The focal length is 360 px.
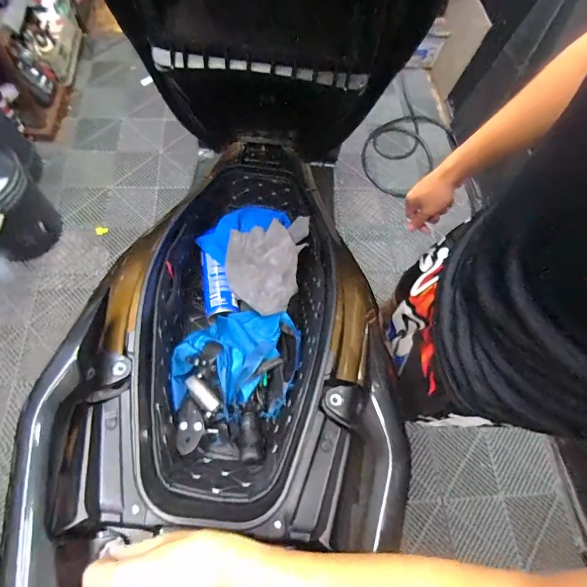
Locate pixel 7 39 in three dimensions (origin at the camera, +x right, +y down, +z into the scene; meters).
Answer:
(-1.182, -1.051, 1.319)

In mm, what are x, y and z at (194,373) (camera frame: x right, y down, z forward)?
(-164, 126, 602)

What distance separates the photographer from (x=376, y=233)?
1572 mm

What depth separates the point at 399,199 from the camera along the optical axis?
1.619 metres

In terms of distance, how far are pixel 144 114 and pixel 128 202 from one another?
51.5 cm

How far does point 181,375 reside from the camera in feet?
1.954

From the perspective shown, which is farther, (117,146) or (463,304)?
(117,146)

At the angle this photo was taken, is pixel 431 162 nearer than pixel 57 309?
No

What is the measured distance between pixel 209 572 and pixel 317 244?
0.545 metres

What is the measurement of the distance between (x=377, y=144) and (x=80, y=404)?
164.1 centimetres

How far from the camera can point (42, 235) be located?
1.313m

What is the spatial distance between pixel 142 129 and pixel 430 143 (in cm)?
139.3

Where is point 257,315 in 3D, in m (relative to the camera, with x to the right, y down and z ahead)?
(-0.071, 0.037, 0.695)

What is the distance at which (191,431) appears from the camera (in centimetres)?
54.2

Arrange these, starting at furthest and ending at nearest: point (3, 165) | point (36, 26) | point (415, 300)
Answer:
point (36, 26) > point (3, 165) > point (415, 300)

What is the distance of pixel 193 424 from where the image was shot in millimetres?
547

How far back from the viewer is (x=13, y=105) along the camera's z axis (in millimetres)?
1443

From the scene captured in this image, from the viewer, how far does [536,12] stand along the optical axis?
55.52 inches

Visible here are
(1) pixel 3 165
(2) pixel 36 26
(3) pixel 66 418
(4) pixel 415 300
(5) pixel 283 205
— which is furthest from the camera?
(2) pixel 36 26

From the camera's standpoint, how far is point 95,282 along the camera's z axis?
4.542 ft

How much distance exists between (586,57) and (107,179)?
5.328 ft

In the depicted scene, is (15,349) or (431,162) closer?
(15,349)

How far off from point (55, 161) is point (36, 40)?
553 millimetres
